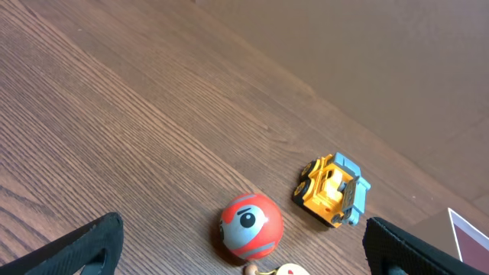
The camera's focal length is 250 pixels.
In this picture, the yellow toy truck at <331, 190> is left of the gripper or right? right
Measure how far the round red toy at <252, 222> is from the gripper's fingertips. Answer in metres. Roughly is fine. 0.12 metres
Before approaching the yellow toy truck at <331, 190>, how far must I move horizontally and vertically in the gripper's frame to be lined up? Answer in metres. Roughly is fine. right: 0.10 metres; down: 0.10 metres
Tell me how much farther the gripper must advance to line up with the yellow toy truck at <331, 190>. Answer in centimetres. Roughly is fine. 16 centimetres
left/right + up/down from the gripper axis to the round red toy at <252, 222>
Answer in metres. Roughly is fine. right: 0.01 metres; down: 0.08 metres
